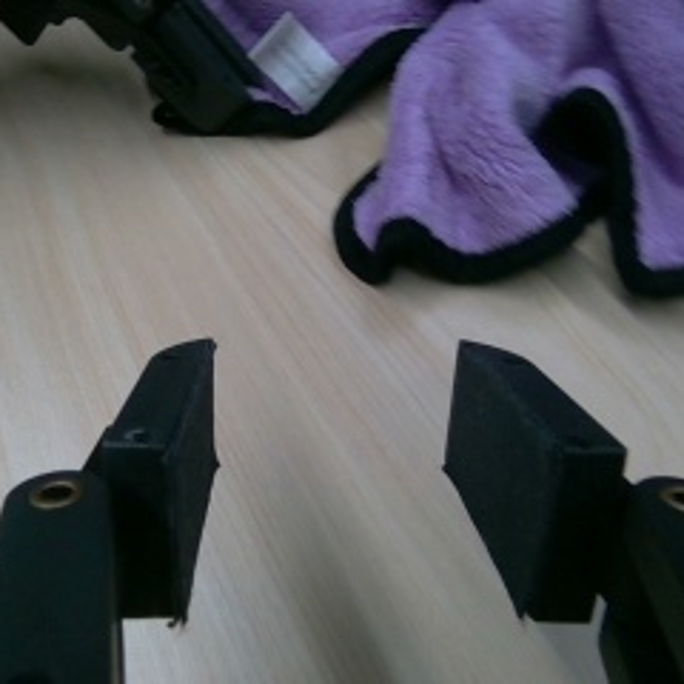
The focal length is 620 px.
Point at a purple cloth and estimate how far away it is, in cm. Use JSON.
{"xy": [520, 155], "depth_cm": 16.9}
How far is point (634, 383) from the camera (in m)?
0.160
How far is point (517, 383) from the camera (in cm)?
8.4
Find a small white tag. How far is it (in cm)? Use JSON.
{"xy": [289, 52], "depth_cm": 22.5}
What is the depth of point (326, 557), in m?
0.143
